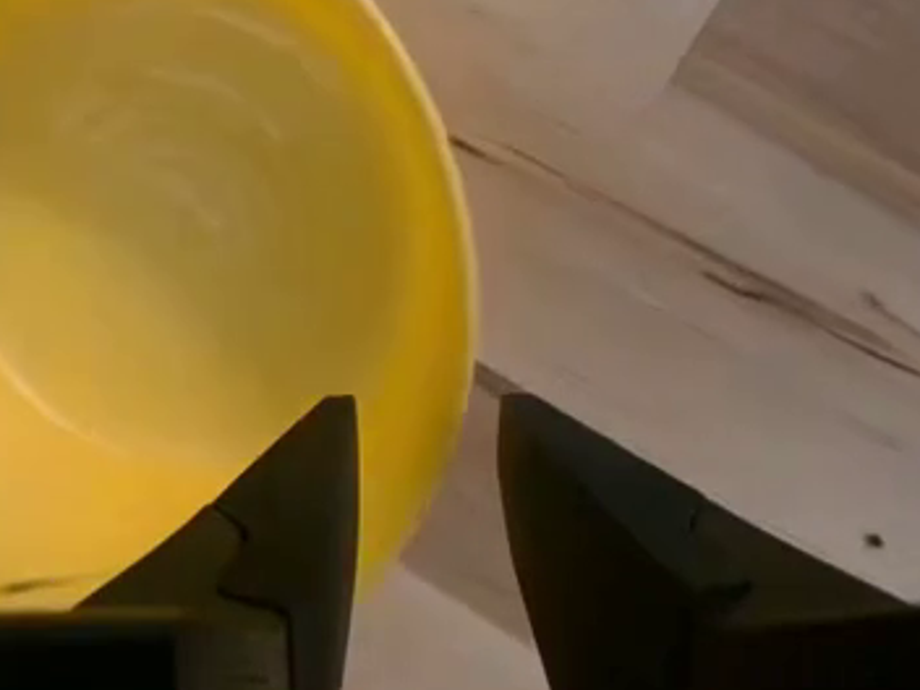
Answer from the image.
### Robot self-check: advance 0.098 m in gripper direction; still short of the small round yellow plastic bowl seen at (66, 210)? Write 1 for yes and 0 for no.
0

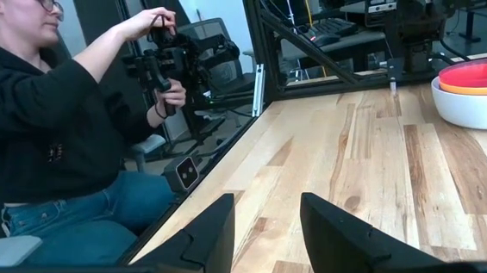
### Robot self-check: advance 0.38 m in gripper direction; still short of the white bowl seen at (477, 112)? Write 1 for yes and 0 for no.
0

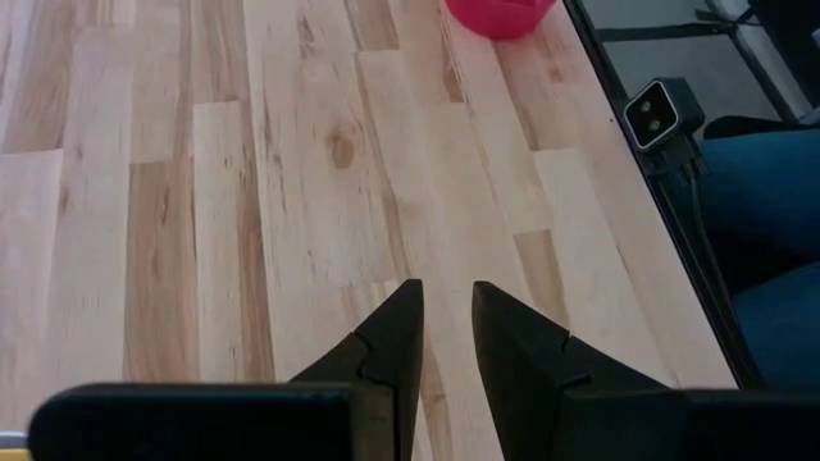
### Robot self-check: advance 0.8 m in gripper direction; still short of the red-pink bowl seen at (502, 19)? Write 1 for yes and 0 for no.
0

